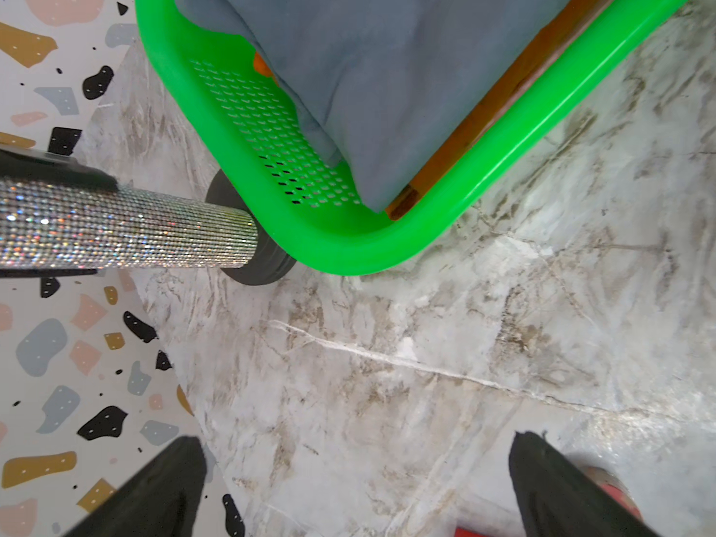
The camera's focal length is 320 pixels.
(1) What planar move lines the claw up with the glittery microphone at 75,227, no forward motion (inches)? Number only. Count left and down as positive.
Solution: (+4.5, -1.6)
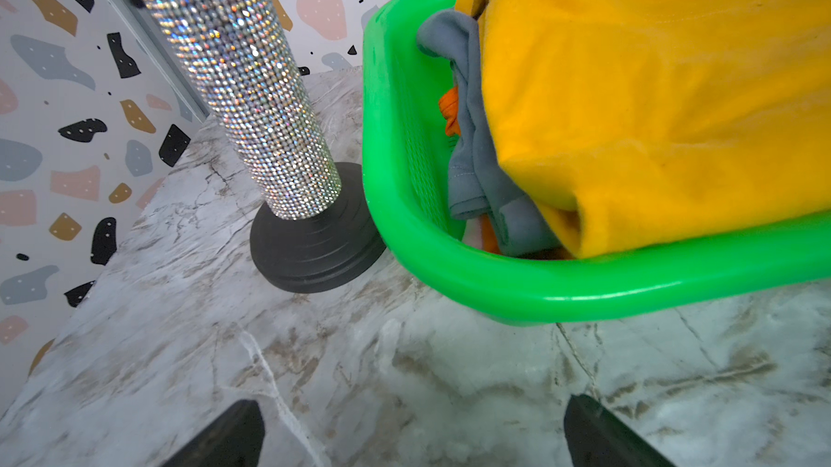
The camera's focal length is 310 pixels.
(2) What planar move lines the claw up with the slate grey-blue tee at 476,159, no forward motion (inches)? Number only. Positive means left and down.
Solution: (-1.3, -1.7)
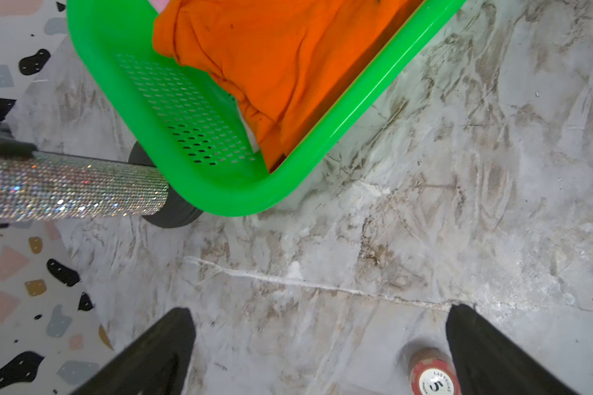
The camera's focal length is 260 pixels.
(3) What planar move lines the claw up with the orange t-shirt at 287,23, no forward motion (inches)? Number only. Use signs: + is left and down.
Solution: (+1.1, -3.6)
